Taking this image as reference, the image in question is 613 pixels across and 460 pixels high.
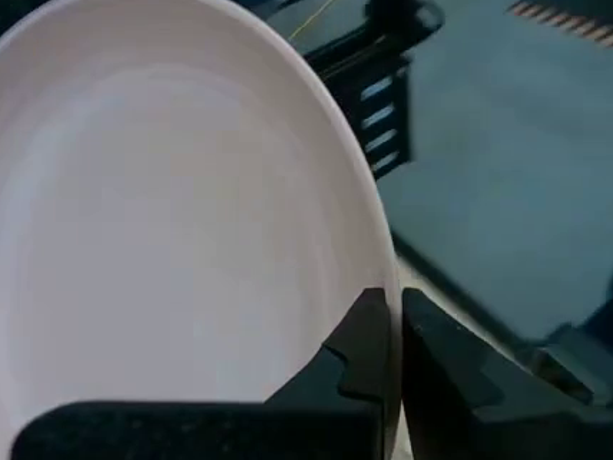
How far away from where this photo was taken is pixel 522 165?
1347 mm

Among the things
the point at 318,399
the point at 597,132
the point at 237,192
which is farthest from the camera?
the point at 597,132

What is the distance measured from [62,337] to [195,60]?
110 millimetres

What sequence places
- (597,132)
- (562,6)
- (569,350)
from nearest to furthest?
1. (569,350)
2. (597,132)
3. (562,6)

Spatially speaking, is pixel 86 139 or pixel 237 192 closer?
pixel 237 192

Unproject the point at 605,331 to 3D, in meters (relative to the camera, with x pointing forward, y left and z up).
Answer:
(0.619, -0.419, -0.142)

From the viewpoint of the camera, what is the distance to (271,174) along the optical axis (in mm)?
137

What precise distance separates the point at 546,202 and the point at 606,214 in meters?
0.151

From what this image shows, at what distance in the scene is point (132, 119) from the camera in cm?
15.8

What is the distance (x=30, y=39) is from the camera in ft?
0.492

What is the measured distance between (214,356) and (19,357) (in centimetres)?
8.3

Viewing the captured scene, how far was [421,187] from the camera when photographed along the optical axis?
1.374 m

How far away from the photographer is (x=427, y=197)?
52.92 inches

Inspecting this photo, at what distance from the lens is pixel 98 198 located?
16.8 centimetres

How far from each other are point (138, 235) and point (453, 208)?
4.039 ft

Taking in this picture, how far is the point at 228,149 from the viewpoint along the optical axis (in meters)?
0.143

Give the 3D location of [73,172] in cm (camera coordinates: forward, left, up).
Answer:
(17.1, 8.3, 2.1)

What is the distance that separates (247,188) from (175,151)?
3.0cm

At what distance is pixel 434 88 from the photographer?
1.685 meters

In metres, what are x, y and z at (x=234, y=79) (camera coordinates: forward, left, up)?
(0.135, 0.021, 0.043)

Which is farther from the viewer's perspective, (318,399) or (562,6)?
(562,6)

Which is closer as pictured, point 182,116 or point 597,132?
point 182,116

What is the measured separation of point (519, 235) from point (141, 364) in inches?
47.45
